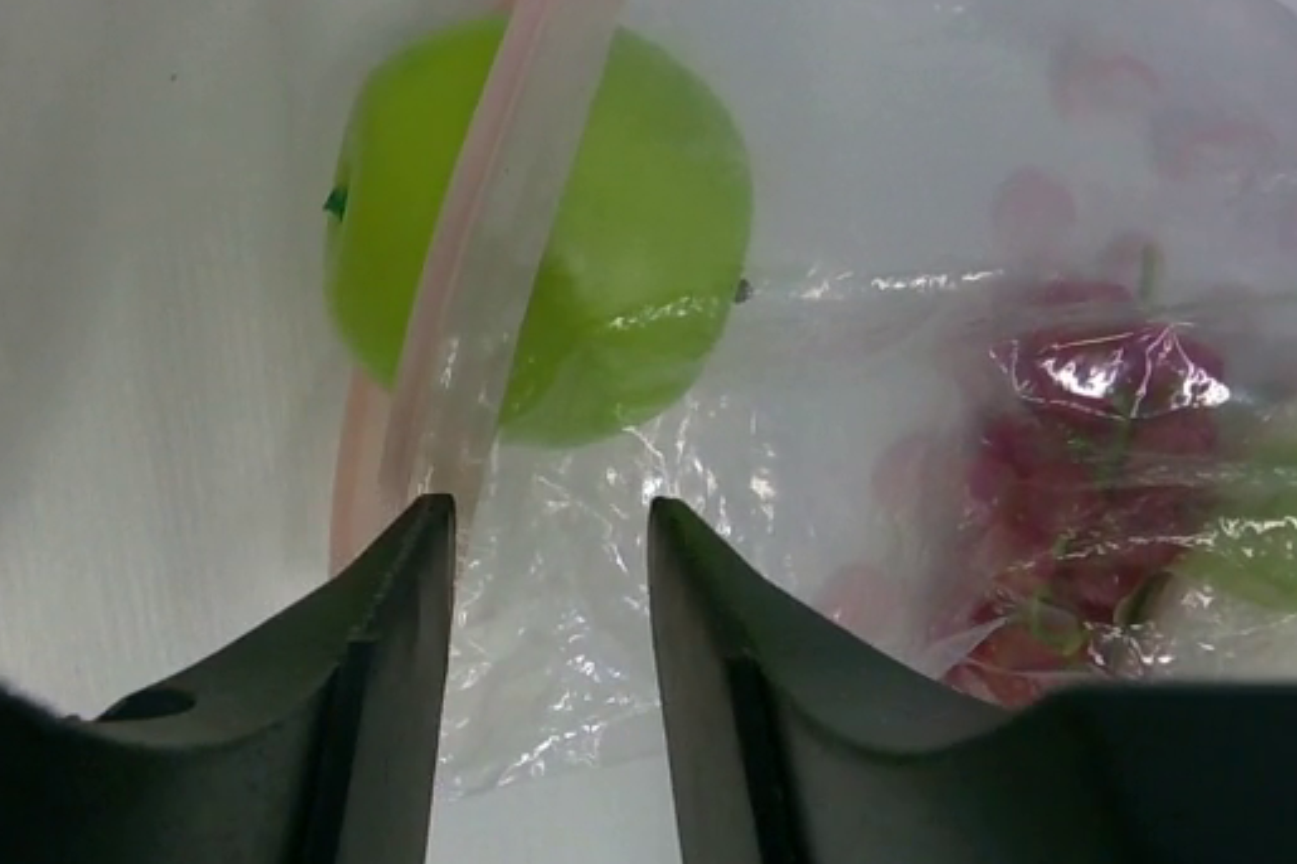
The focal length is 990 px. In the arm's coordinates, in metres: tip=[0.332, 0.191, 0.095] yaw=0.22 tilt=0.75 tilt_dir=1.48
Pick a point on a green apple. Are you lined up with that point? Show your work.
Green apple: at (640, 268)
Going straight down, the gripper lands at: (452, 420)
Offset right in the image ≈ 0.015 m
Offset up in the image ≈ 0.038 m
Image right, in the arm's axes = (cos(yaw), sin(yaw)) = (cos(0.22), sin(0.22)) = (0.976, 0.218)
Image up, in the arm's axes = (-sin(yaw), cos(yaw)) = (-0.218, 0.976)
Move = offset right × image right + offset up × image up = 0.015 × (0.976, 0.218) + 0.038 × (-0.218, 0.976) = (0.006, 0.040) m
New position = tip + move = (0.332, 0.191) + (0.006, 0.040) = (0.338, 0.231) m
Length of the move = √(0.006² + 0.040²) = 0.040 m
Lined up (within 0.02 m)? 0.040 ≥ 0.02, so no
